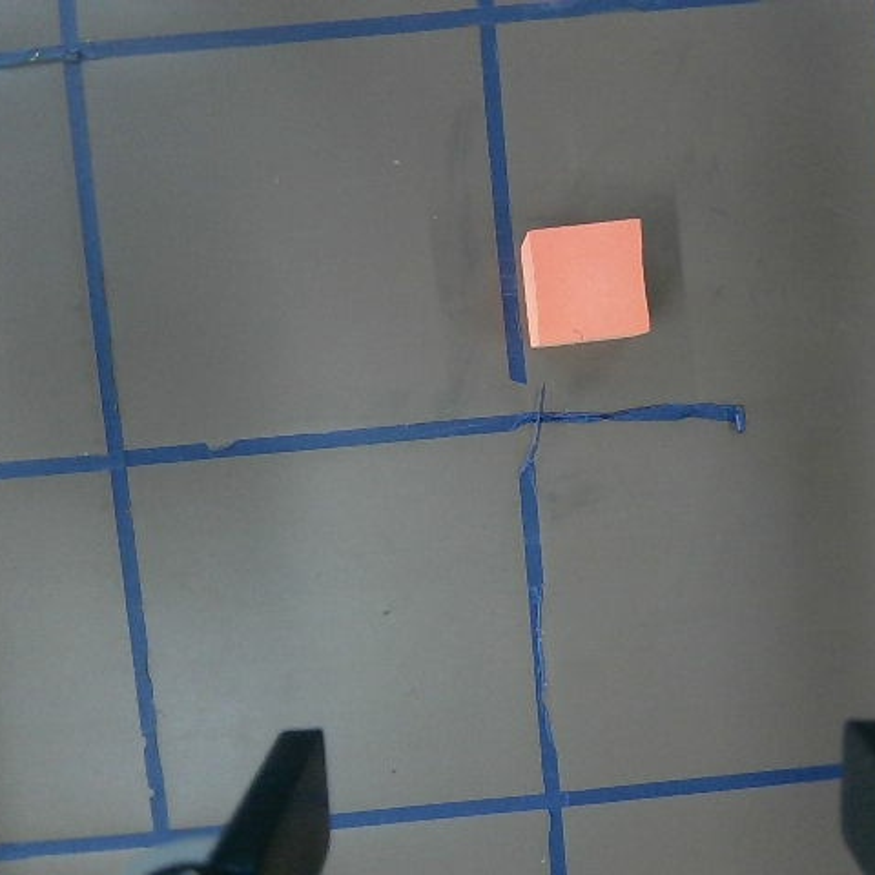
> Tell me whether the jaws would still fall short of the orange block @ (582,268) once pushed 0.73 m along their axis.
a) No
b) Yes
a
> how far to strafe and how far to raise or lower to aim at the orange block @ (582,268)
a) left 0.021 m and up 0.118 m
b) right 0.021 m and up 0.118 m
c) left 0.021 m and down 0.118 m
d) right 0.021 m and down 0.118 m
b
